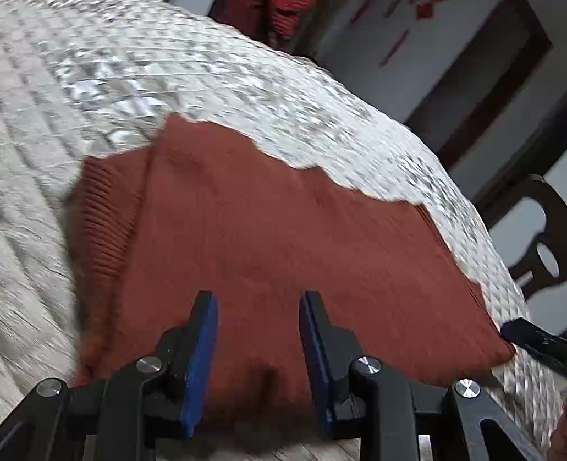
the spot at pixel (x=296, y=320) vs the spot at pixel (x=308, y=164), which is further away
The spot at pixel (x=308, y=164)
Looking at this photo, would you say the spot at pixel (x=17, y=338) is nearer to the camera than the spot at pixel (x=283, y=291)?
Yes
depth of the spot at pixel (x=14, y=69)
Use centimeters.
17.8cm
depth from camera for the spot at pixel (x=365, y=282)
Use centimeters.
21.4cm
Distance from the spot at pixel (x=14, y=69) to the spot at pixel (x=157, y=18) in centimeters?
27.4cm
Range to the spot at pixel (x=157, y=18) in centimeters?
38.6cm
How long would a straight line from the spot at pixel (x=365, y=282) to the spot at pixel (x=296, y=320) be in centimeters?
7.0cm
